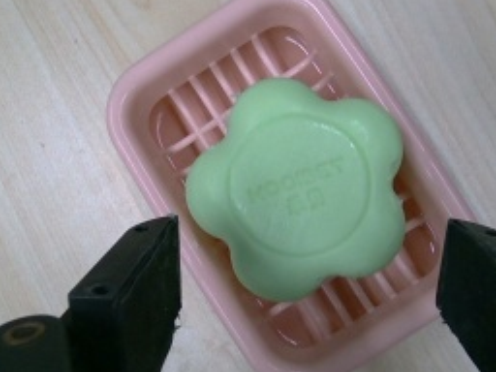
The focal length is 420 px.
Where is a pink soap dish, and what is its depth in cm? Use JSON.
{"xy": [276, 33], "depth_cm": 14.4}
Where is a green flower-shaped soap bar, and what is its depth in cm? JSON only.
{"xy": [291, 194], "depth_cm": 11.1}
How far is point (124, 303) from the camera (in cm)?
6.8
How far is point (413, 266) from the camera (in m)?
0.141
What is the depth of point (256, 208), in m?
0.111
